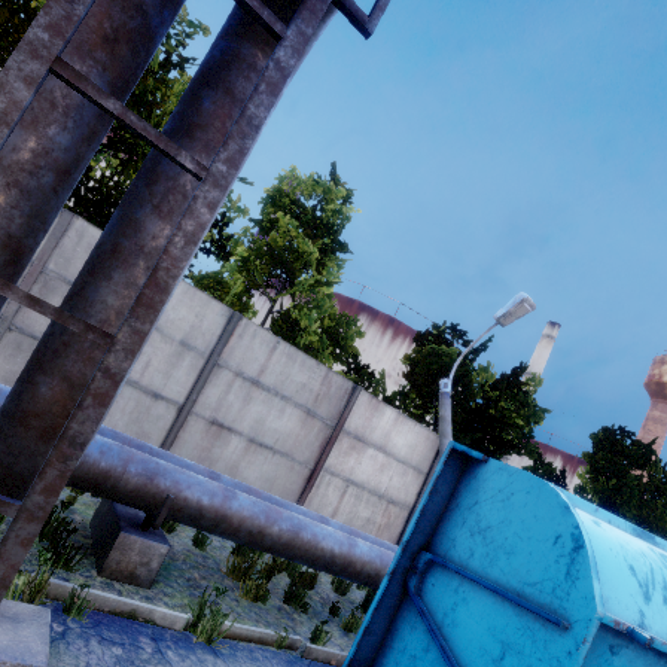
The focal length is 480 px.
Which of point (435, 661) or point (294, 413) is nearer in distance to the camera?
point (435, 661)

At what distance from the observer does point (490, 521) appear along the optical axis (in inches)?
169

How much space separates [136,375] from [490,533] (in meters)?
5.85

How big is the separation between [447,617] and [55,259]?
6931 mm

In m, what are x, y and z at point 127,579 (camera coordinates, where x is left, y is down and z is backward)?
(2.20, 2.65, -4.77)

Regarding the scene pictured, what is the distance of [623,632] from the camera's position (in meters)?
2.99

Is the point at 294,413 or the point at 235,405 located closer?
the point at 235,405

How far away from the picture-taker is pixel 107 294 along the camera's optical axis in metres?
3.02

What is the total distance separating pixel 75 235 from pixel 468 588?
6976 millimetres

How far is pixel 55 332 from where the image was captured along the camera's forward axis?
2.96 metres

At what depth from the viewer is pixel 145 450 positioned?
5862mm

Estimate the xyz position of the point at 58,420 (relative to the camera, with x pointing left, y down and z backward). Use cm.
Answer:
(170, 55, -287)

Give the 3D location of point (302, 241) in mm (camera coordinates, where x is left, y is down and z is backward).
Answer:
(934, -2678, -14888)

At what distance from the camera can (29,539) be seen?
235 centimetres

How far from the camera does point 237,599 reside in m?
5.80

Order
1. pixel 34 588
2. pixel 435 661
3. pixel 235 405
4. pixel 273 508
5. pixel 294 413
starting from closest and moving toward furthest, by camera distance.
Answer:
pixel 34 588 < pixel 435 661 < pixel 273 508 < pixel 235 405 < pixel 294 413

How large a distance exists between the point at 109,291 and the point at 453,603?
3903 millimetres

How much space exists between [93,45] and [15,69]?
76cm

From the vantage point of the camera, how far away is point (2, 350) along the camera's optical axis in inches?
265

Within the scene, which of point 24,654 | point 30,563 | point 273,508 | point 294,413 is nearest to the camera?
point 24,654

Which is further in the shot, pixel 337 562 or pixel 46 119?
pixel 337 562

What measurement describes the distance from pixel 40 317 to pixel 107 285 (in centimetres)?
486

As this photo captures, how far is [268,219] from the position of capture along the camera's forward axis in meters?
16.2
